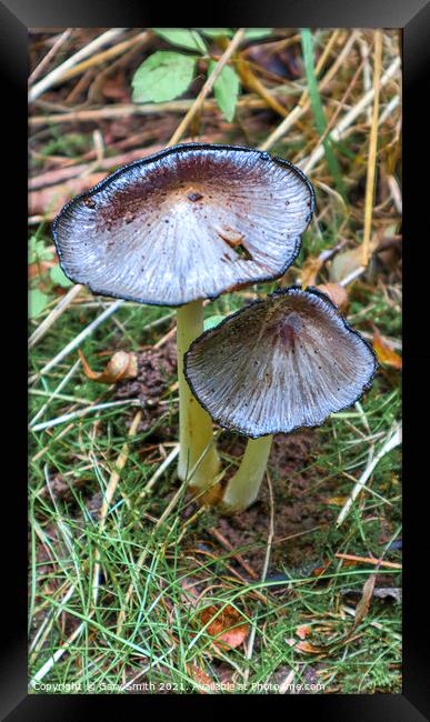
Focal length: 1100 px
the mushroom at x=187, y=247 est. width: 6 cm
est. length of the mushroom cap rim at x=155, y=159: 6 cm
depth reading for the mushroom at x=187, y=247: 25 cm
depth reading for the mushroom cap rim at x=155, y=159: 27 cm
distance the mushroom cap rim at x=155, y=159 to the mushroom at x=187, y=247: 3 cm
